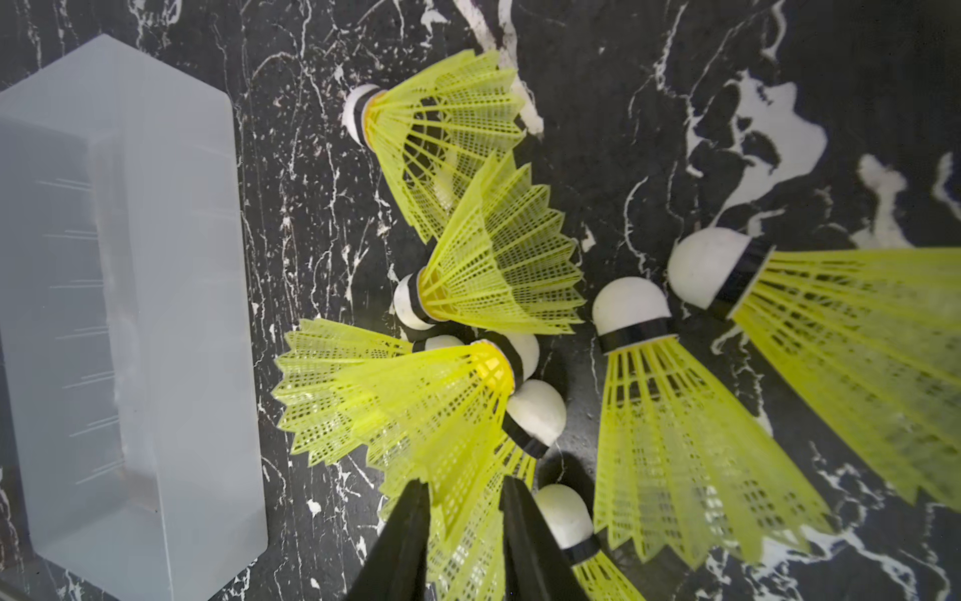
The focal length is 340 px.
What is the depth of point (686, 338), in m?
0.133
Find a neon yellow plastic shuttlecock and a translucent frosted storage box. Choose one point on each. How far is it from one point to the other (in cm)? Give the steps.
Neon yellow plastic shuttlecock: at (455, 130), depth ≈ 15.8 cm
Translucent frosted storage box: at (125, 332), depth ≈ 27.3 cm
Difference across the image ≈ 29.0 cm
Depth difference = 27.3 - 15.8 = 11.5 cm
Total distance = sqrt(difference across the image^2 + depth difference^2) = sqrt(29.0^2 + 11.5^2) = 31.2 cm
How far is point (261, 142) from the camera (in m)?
0.206
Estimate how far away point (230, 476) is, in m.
0.205
